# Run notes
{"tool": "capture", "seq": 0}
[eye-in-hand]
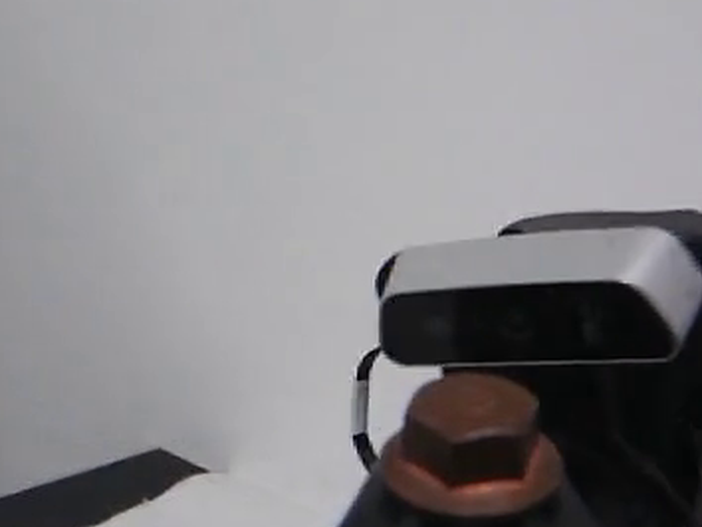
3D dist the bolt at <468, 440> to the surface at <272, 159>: 77.0 cm
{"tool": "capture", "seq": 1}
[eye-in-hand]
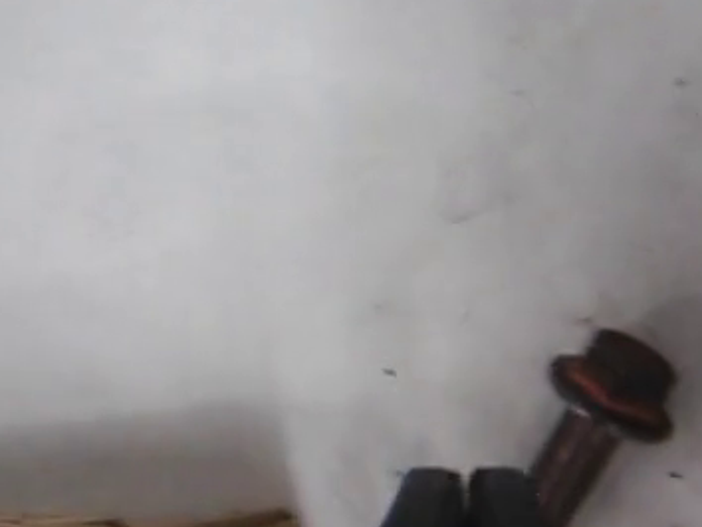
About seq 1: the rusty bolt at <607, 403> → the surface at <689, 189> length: 3.7 cm
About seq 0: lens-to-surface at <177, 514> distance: 84.6 cm
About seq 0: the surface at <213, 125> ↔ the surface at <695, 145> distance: 42.5 cm
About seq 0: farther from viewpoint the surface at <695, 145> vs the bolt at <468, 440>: The surface at <695, 145>
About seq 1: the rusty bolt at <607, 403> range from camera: 14.2 cm
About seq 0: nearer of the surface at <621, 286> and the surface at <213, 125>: The surface at <621, 286>
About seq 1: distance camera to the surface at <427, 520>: 9.9 cm
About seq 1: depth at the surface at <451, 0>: 17.6 cm
